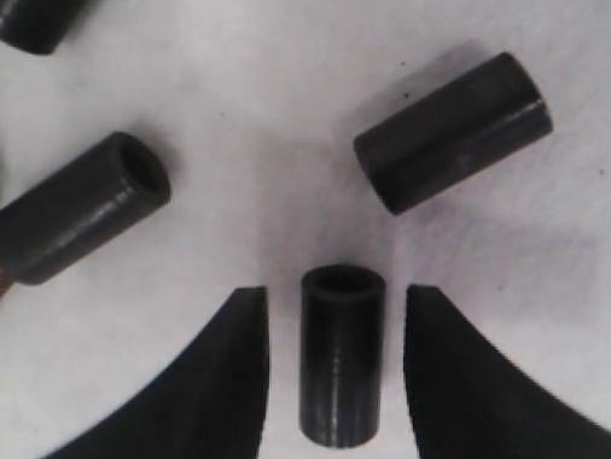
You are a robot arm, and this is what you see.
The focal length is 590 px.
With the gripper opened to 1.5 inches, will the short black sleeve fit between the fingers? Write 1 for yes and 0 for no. 1
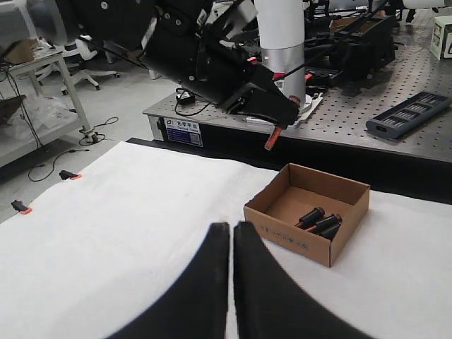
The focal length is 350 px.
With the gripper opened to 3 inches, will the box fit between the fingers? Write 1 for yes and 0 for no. 0
